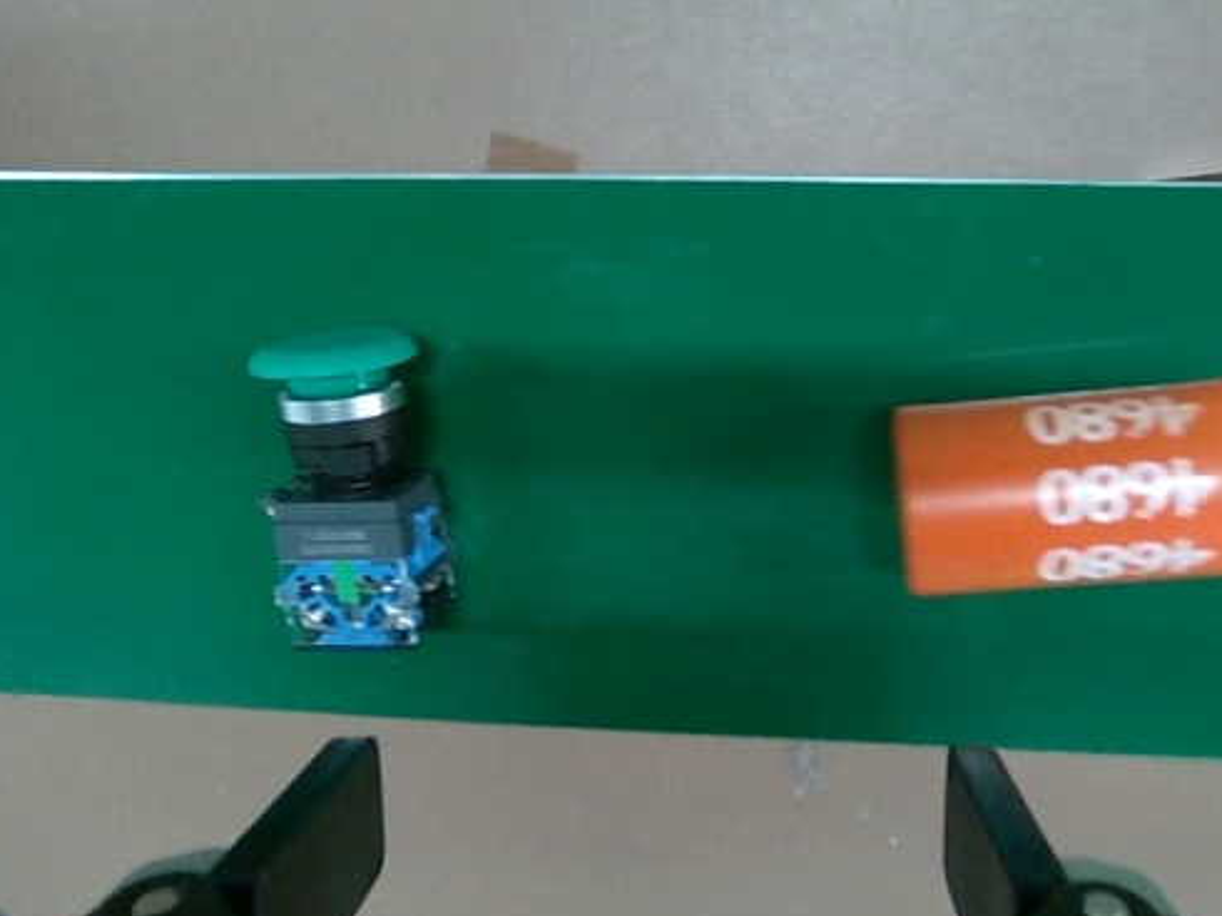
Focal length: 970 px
The straight-line distance between the green-capped button located at [339, 364] and the orange cylinder located at [1136, 484] is 18.7 centimetres.
The true length of the green-capped button located at [339, 364], not its pixel size, is 4.0 centimetres.
In camera coordinates, the orange cylinder located at [1136, 484] has a depth of 20.2 centimetres.
Relative to the camera, the green-capped button located at [339, 364] sits at a depth of 23.6 centimetres.
